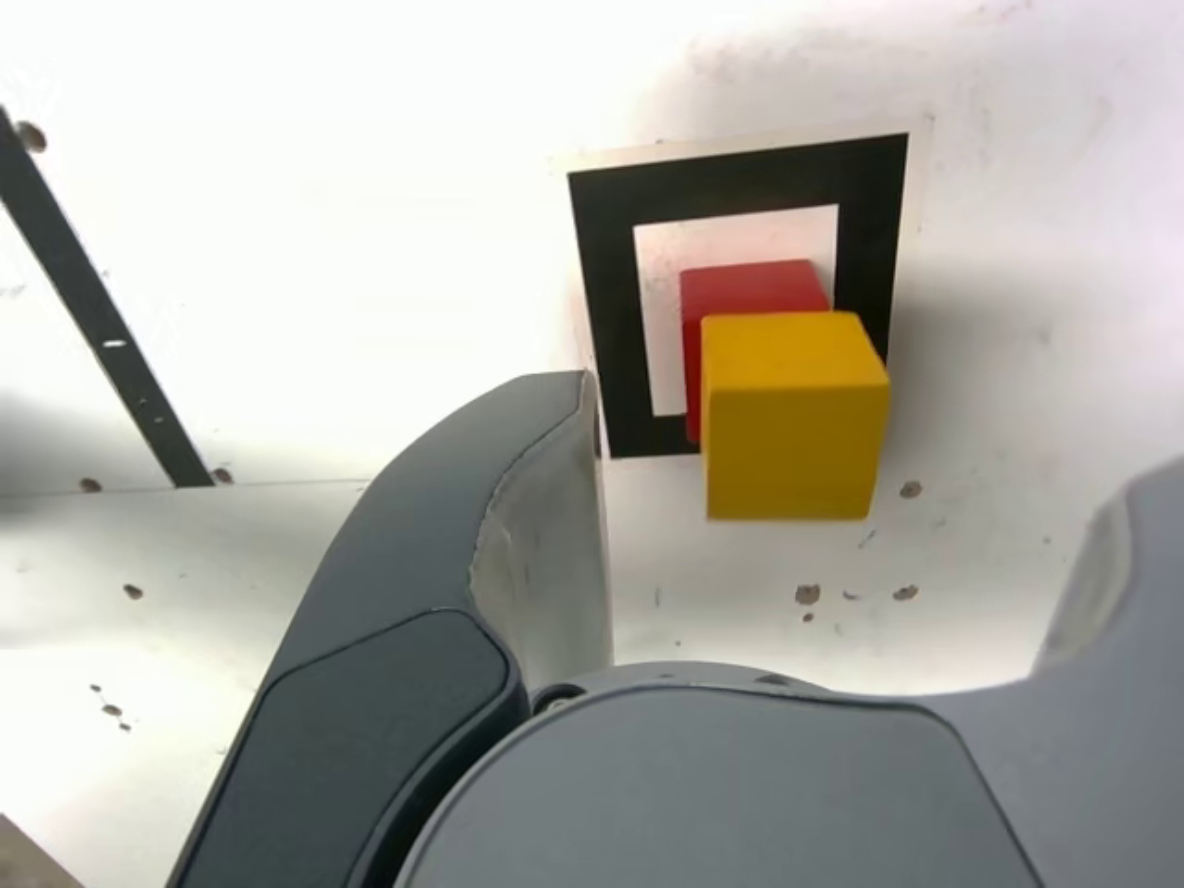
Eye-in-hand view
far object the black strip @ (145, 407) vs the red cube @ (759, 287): the black strip
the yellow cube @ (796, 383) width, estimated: 1.6 inches
